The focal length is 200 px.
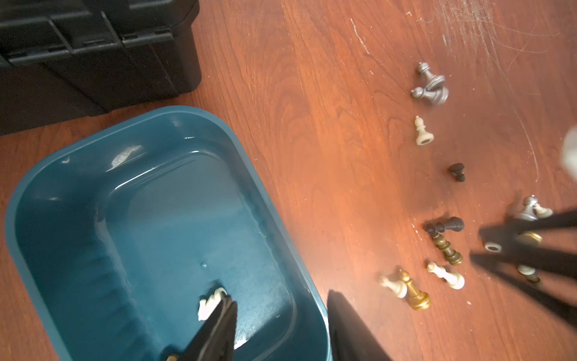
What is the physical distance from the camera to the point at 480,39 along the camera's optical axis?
12.55 inches

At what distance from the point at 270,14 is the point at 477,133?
334mm

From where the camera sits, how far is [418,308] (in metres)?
0.247

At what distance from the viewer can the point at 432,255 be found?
10.39 inches

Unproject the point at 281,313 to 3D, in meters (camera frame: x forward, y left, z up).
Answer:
(0.215, 0.004, -0.129)

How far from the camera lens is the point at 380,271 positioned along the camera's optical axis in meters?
0.249

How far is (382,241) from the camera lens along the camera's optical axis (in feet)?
0.832

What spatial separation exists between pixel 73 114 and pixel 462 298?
0.485 meters

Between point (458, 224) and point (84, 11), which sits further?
point (458, 224)

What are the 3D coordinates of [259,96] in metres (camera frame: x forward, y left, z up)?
(0.245, 0.031, 0.099)

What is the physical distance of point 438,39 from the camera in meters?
0.305

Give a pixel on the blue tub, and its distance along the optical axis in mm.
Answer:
[47,218], 152 mm

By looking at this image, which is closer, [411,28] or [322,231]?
[322,231]

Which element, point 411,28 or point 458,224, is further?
point 411,28

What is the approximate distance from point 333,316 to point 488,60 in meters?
0.445

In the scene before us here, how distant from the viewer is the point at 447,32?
1.015 ft

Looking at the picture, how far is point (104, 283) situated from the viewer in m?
0.177

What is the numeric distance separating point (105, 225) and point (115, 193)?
29 millimetres
